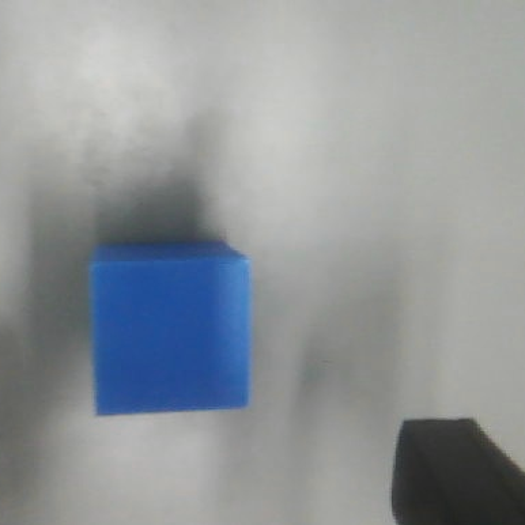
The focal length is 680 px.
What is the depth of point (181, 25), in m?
0.171
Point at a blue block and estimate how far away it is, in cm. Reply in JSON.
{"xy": [172, 305], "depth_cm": 14.5}
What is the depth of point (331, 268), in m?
0.188
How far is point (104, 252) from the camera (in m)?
0.161
